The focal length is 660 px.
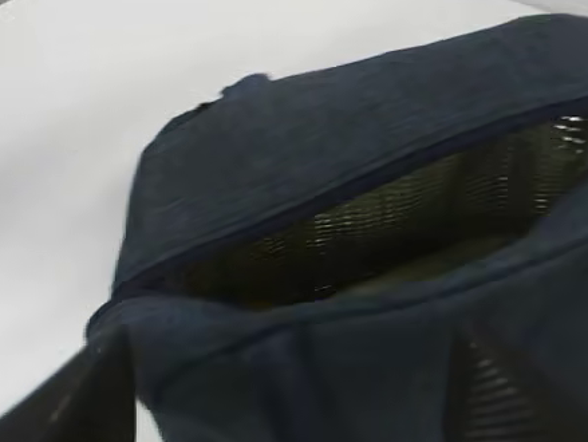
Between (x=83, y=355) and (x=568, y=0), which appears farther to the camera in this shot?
(x=568, y=0)

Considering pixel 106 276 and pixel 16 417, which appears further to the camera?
pixel 106 276

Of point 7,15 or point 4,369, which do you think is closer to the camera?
point 4,369

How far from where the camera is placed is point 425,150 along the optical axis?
20.3 centimetres

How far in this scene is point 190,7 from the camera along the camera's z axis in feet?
2.237

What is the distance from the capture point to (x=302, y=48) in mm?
608

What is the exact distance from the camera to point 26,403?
0.090m

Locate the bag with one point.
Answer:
[401, 153]

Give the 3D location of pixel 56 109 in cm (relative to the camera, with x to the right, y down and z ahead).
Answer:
(-21.2, -10.0, 59.3)

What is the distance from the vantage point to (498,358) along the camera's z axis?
0.102 meters

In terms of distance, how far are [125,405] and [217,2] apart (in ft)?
2.066

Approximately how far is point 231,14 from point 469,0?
231mm

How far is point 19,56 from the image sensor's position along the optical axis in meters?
0.661

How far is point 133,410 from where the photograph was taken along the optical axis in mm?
116

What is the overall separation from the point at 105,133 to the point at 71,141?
0.094 ft

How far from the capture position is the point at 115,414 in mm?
105

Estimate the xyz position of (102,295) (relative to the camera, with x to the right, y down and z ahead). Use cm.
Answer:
(-12.8, 5.0, 44.1)

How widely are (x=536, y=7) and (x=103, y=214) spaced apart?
42.4cm
